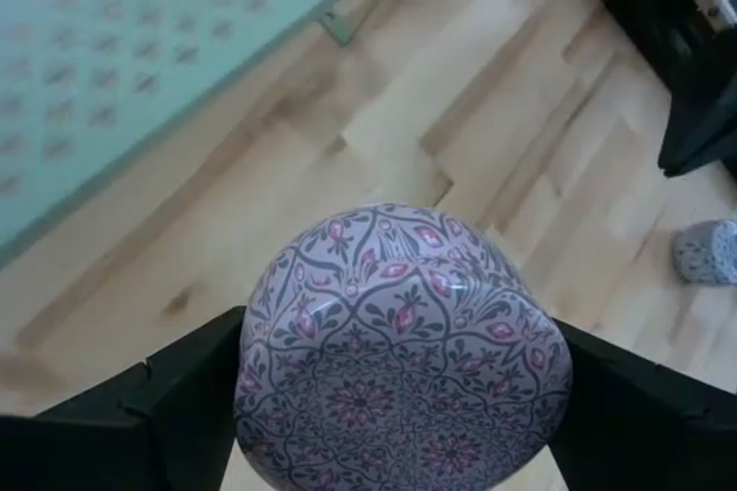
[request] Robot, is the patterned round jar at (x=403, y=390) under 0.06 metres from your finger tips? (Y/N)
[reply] Y
